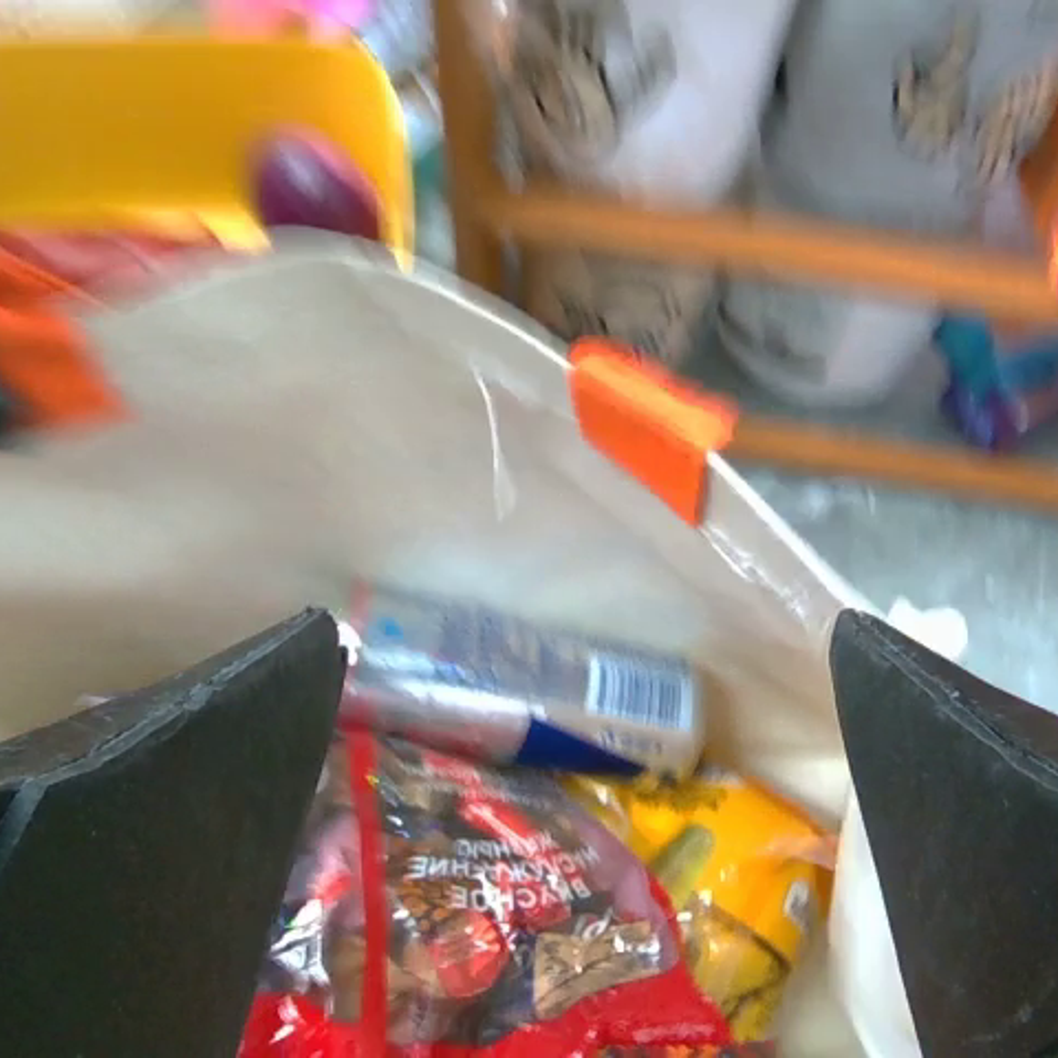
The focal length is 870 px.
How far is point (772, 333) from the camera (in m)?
0.44
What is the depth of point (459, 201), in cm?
31.8
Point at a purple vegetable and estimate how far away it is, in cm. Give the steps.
Position in the image: (311, 186)
Edges: (254, 175), (376, 191)
Size in pixels = √((376 − 254)² + (191 − 175)²) = 123 px
Physical size ≈ 6.2 cm
Depth = focal length × physical size / size in pixels = 870 × 6.2 / 123 = 43.9 cm
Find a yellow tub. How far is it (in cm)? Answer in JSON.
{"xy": [56, 133], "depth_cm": 43.4}
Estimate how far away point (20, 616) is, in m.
0.25
